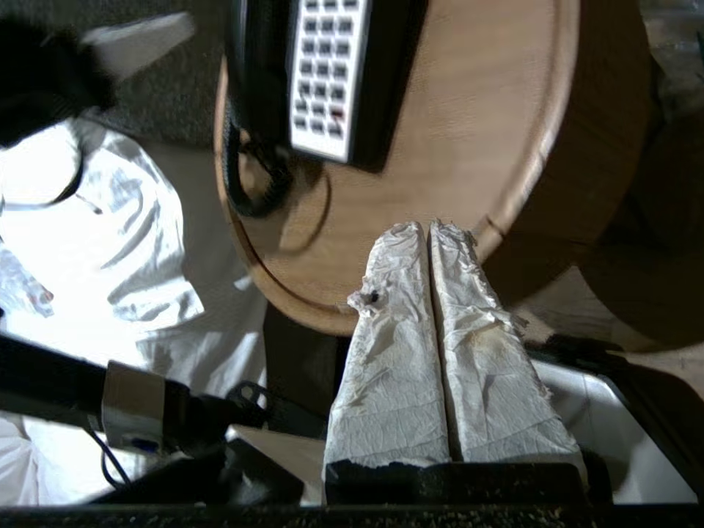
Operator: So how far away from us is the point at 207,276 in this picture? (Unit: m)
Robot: roughly 0.853m
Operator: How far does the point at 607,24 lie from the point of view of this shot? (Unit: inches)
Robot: roughly 10.3in
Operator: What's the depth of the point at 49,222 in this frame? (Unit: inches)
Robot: roughly 31.7in
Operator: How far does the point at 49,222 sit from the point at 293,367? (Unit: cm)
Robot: roughly 51.1cm
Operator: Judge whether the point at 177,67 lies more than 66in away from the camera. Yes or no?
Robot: no
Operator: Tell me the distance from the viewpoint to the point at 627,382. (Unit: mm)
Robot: roughly 579mm
